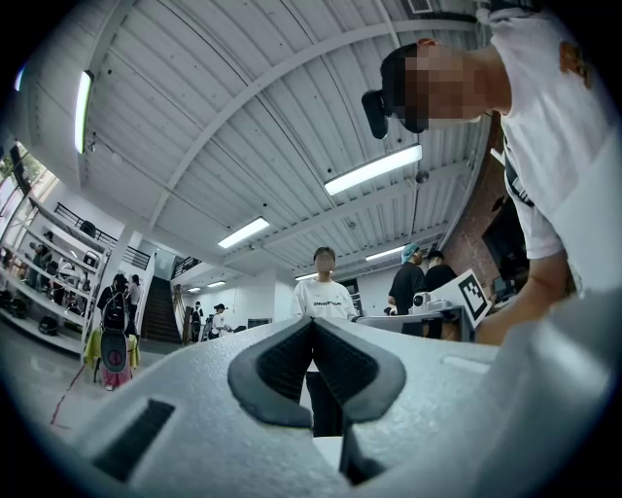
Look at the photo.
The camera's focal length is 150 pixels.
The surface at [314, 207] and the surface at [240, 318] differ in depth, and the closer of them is the surface at [314, 207].
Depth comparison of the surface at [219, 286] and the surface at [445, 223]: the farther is the surface at [219, 286].
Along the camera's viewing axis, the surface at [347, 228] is 3.19 metres out.
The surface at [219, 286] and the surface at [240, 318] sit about 1.68 metres from each other.
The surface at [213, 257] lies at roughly 3.53 metres from the camera.
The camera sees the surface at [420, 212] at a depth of 2.86 metres.
